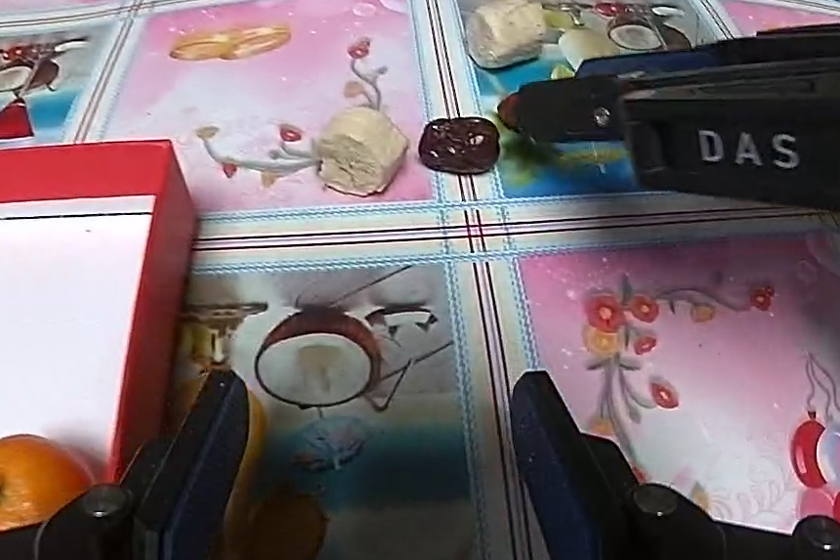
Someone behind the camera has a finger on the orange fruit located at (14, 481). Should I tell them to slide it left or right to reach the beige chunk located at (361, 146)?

Right.

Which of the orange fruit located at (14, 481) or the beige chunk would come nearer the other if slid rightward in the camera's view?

The orange fruit.

